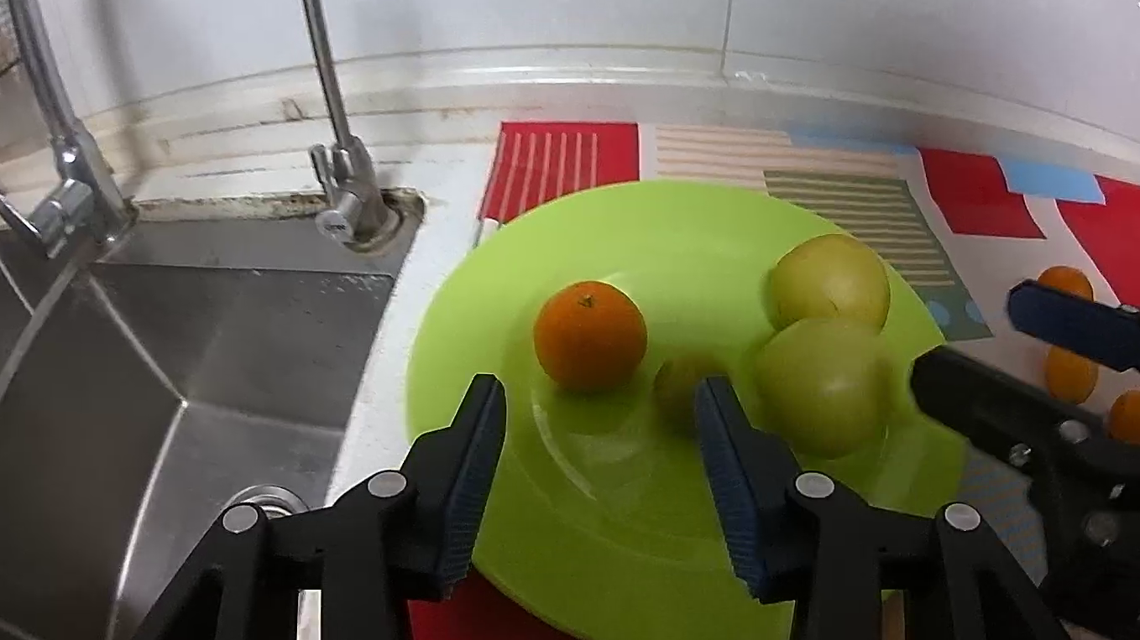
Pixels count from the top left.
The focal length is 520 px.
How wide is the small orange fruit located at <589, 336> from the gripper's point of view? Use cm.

4.0 cm

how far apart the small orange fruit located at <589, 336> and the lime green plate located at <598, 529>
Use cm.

6.4 cm

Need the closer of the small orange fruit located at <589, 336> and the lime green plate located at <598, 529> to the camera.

The lime green plate

